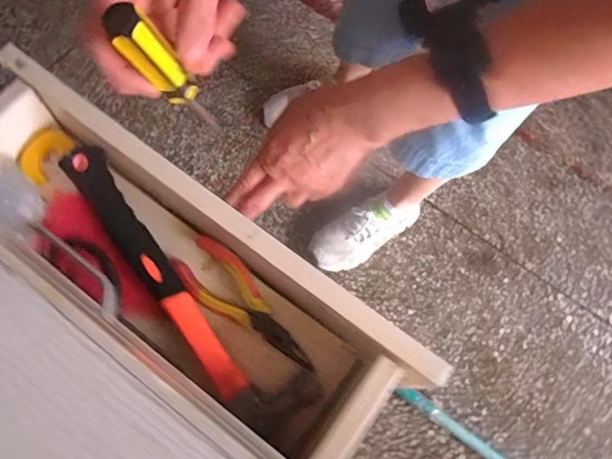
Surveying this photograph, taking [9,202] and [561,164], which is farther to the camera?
[561,164]

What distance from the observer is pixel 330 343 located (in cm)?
42.0

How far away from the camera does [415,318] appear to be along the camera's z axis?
0.964m

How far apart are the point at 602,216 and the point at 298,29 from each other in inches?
33.97

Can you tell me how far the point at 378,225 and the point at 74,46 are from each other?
90.0cm

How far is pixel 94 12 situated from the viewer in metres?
1.187

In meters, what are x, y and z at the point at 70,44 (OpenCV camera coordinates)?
(-0.610, -0.480, 1.123)

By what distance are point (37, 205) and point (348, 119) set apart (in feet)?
0.946

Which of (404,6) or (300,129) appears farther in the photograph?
(300,129)

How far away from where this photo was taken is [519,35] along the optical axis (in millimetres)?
324

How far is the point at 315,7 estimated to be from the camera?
1.214 meters

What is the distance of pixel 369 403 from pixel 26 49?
1213mm

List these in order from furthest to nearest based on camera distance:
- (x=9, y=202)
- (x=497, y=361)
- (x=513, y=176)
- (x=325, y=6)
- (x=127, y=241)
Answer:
(x=325, y=6) → (x=513, y=176) → (x=497, y=361) → (x=127, y=241) → (x=9, y=202)

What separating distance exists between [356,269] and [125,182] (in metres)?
0.637

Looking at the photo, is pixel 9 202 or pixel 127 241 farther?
pixel 127 241

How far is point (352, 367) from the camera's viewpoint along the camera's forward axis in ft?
1.366

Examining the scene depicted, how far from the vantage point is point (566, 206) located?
108.7 centimetres

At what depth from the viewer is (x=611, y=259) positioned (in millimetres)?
1053

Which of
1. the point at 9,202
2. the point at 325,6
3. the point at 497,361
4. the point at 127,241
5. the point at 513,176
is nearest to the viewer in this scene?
the point at 9,202

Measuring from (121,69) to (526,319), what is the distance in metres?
0.977

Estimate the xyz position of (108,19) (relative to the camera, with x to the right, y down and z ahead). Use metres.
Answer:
(-0.098, -0.104, 0.217)

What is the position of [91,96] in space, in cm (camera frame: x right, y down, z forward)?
(-52.2, -32.3, 105.5)

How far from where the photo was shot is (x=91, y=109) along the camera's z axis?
43.0cm
